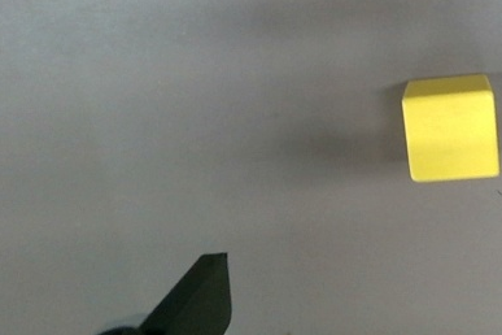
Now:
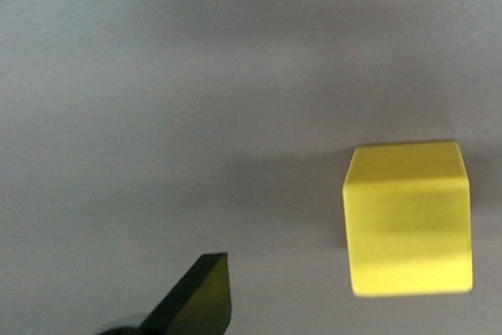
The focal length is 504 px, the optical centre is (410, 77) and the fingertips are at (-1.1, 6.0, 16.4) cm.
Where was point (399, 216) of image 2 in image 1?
[443, 121]
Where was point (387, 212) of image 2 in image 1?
[434, 118]
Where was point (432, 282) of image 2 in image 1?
[469, 169]
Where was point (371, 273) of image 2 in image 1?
[424, 164]
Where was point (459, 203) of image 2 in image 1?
[488, 110]
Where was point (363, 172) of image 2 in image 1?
[416, 91]
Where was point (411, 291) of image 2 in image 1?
[454, 177]
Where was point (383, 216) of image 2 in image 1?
[431, 121]
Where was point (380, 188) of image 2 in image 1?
[428, 101]
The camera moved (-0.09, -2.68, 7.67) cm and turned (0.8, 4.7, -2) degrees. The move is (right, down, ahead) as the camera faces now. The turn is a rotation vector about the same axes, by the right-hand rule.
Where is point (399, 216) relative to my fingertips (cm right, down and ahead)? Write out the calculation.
Match in image 1: (443, 121)
Lens distortion: small
Without the rotation = (443, 121) rotated by (-0.8, -4.7, 2) degrees = (400, 128)
Shift in y = 128 − 216 = -88 px
Pixels from centre = 128 − 77 = 51 px
Depth = (focal length × move down − pixels from centre × move ahead) / shift = (504 × (-2.68) − 51 × 7.67) / (-88) = (-1350.72 − 391.17) / (-88) = -1741.89 / (-88) = 19.8 cm
Right of the camera = (x − centre x) × depth / focal length = (399 − 410) × 19.8 / 504 = -0.4 cm
Down from the camera = (y − centre y) × depth / focal length = (216 − 77) × 19.8 / 504 = 5.5 cm
From the fingertips = (right, down, depth) − fingertips = (-0.4, 5.5, 19.8) − (-1.1, 6.0, 16.4) = (0.7, -0.5, 3.4) cm
Between the fingers? no
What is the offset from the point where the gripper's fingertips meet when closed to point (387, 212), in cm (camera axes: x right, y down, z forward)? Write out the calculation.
Match in image 1: (434, 118)
Lens distortion: small
Without the rotation = (434, 118) rotated by (-0.8, -4.7, 2) degrees = (391, 125)
Shift in y = 125 − 212 = -87 px
Pixels from centre = 125 − 77 = 48 px
Depth = (focal length × move down − pixels from centre × move ahead) / shift = (504 × (-2.68) − 48 × 7.67) / (-87) = (-1350.72 − 368.16) / (-87) = -1718.88 / (-87) = 19.8 cm
Right of the camera = (x − centre x) × depth / focal length = (387 − 410) × 19.8 / 504 = -0.9 cm
Down from the camera = (y − centre y) × depth / focal length = (212 − 77) × 19.8 / 504 = 5.3 cm
From the fingertips = (right, down, depth) − fingertips = (-0.9, 5.3, 19.8) − (-1.1, 6.0, 16.4) = (0.2, -0.7, 3.4) cm
Between the fingers? no
